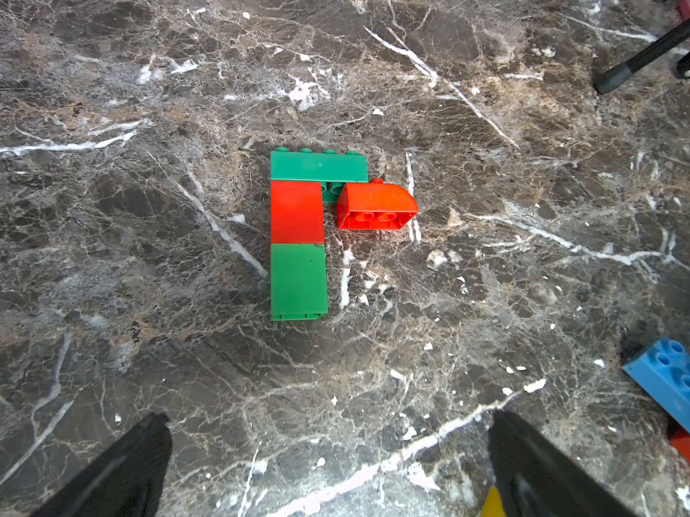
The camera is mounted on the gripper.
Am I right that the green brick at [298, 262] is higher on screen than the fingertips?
Yes.
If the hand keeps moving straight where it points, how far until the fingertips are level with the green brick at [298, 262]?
4.0 inches.
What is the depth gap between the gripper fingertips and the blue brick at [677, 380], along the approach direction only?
3.7 inches.
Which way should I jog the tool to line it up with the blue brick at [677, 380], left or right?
Right.
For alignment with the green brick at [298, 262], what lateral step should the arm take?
Left: 0.6 inches.
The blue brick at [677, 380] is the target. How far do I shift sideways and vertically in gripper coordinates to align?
Right: 9.2 inches, down: 3.5 inches.
